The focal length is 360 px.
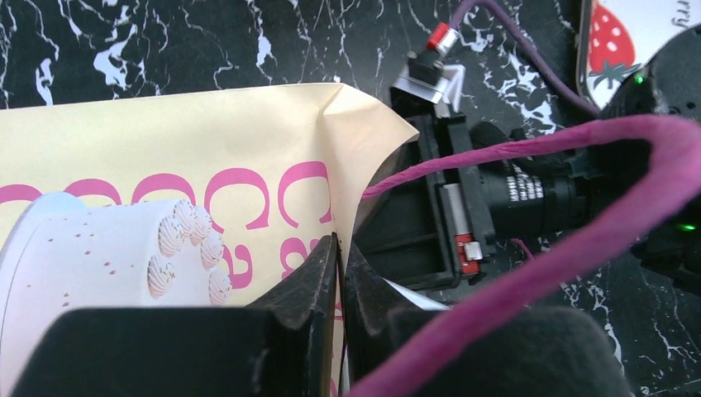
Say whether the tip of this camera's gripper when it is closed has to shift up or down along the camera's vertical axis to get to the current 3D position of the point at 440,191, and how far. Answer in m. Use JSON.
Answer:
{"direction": "up", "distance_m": 0.024}

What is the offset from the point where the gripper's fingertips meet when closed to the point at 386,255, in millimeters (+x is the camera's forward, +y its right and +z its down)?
(56, 26, 12)

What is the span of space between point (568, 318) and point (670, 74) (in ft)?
0.487

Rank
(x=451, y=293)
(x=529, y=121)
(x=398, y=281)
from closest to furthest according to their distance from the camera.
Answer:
(x=398, y=281), (x=451, y=293), (x=529, y=121)

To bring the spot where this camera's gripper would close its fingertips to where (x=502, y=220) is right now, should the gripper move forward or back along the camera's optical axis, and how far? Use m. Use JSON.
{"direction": "forward", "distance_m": 0.050}

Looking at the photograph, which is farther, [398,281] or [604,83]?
[604,83]

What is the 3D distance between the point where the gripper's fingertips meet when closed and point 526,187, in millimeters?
114

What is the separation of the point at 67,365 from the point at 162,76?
31.5 centimetres

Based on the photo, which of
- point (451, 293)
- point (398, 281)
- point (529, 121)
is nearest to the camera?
point (398, 281)

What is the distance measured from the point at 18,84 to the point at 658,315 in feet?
1.805

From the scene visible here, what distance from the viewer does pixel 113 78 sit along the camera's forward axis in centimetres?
29.0

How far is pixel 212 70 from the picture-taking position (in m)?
0.297

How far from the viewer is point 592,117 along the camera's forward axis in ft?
1.031

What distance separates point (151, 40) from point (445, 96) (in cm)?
24.6

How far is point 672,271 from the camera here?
19.0 cm

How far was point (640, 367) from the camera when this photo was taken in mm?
278

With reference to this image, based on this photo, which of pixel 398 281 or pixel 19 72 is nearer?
pixel 398 281

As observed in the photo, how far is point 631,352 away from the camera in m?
0.280

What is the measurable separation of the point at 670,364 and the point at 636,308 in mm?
48

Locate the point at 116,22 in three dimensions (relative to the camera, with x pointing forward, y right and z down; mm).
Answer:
(299, -193, -152)

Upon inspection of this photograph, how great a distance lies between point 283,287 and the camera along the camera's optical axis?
92 millimetres

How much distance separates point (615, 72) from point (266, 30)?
1.029 ft

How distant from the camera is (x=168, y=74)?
29.4 cm

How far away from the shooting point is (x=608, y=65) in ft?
1.046

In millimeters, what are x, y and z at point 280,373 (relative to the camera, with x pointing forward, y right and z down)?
(49, -9, 23)

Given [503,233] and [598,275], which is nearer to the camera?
[503,233]

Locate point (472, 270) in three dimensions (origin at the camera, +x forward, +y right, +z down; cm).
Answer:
(18.1, 6.5, 3.5)
